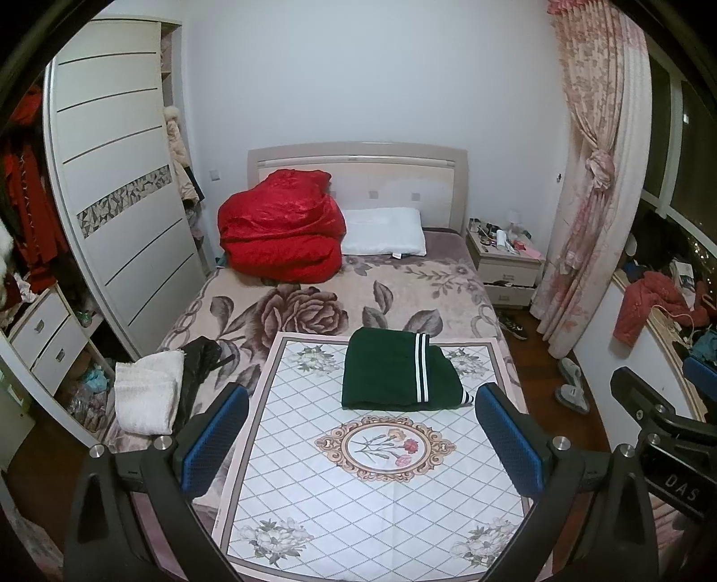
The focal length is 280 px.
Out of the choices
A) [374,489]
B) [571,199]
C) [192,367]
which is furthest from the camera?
[571,199]

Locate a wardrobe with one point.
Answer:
[121, 179]

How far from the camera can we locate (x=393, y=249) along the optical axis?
4.713 ft

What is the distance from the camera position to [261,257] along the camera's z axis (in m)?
1.158

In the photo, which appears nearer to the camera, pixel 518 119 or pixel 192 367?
pixel 192 367

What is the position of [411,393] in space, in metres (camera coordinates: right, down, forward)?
(0.147, 0.258, 0.743)

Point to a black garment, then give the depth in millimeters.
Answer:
(197, 372), 831 millimeters

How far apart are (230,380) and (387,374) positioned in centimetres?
53.5

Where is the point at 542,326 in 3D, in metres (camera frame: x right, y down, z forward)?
(1.172, 0.155, 1.475)

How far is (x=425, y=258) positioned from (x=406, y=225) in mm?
244

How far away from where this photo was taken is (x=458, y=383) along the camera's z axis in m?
0.758

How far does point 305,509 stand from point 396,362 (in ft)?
1.649

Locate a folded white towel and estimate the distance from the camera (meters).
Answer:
(146,396), 0.635 meters

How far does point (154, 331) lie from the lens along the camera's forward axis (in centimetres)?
139.7

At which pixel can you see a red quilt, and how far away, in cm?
(282,233), 116.4 cm

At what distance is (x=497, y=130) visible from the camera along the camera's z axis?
4.319 feet

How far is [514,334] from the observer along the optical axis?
1523 mm

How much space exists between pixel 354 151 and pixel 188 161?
1.186 meters

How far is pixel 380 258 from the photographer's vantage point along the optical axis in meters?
1.435

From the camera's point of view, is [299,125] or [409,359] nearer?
[409,359]

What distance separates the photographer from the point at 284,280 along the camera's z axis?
4.130ft

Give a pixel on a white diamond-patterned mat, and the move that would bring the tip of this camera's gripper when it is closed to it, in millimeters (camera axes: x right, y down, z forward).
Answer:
[359, 502], offset (-1, 457, 418)
